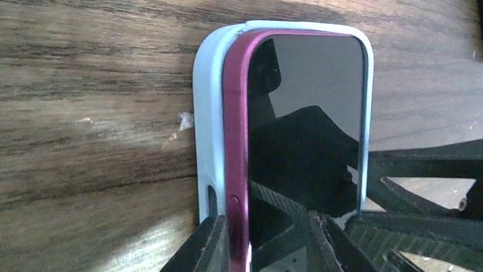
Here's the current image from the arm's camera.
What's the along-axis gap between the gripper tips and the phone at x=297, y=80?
31 mm along the approach axis.
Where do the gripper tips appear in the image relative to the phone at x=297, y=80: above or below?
In the image, the gripper tips are below the phone at x=297, y=80.
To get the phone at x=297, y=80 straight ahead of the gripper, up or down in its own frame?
The gripper should go up.
